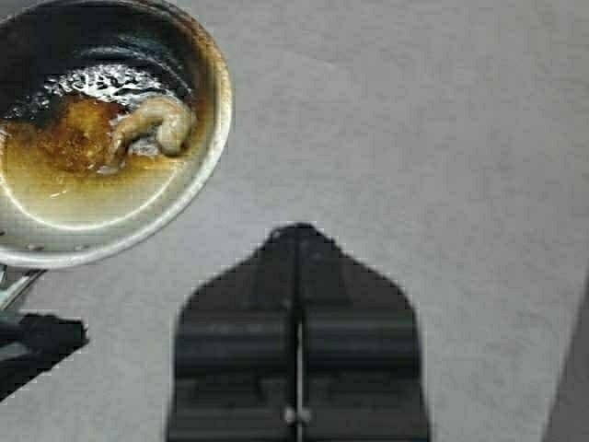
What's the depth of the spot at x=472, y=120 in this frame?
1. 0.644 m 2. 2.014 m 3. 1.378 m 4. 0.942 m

4.

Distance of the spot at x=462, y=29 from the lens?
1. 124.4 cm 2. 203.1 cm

1.

